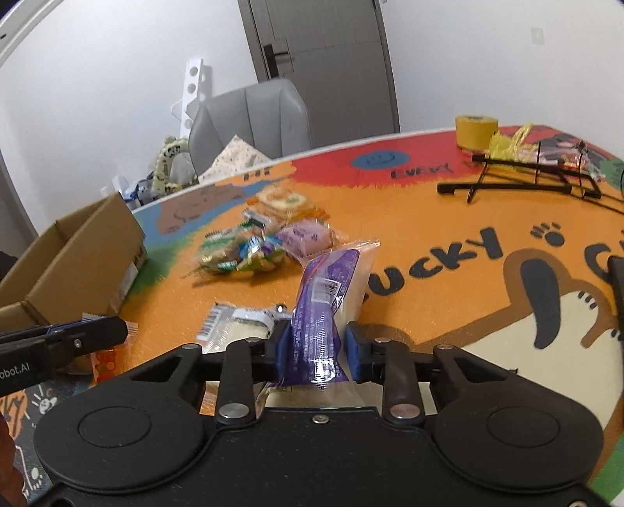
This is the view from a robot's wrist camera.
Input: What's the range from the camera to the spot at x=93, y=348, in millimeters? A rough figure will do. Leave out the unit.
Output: 146
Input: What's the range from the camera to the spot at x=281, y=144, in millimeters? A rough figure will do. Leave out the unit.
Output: 984
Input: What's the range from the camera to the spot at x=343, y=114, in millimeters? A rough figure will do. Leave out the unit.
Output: 1777
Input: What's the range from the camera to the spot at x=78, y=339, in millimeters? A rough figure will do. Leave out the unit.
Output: 138
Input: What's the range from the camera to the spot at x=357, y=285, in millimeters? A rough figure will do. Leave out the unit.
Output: 154
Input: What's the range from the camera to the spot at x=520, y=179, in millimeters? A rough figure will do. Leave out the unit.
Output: 310
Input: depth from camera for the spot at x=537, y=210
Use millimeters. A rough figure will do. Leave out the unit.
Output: 255
